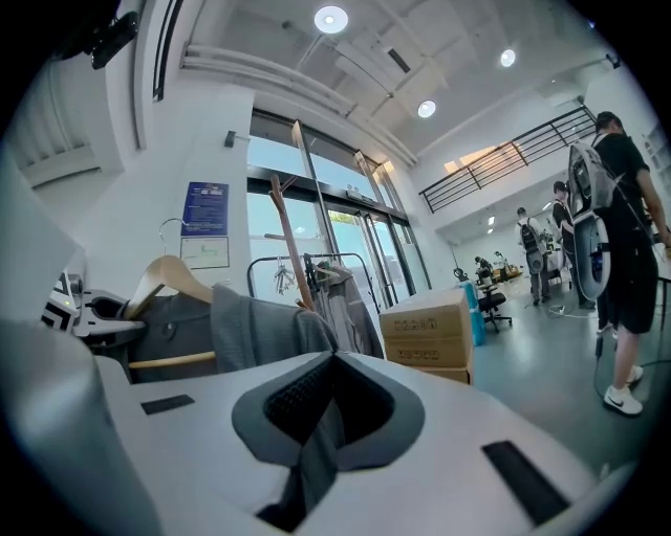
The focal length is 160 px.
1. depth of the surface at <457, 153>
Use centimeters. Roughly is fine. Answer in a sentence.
The z-distance from the camera to the surface at <457, 153> is 329 centimeters.
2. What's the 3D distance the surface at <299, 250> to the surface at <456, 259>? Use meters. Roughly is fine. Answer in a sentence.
From the surface at <299, 250> to the surface at <456, 259> it is 5.45 meters.
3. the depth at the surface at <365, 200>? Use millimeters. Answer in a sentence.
The camera is separated from the surface at <365, 200> by 2519 millimeters.
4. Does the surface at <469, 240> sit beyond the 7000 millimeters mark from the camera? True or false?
False
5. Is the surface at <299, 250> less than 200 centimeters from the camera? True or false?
True
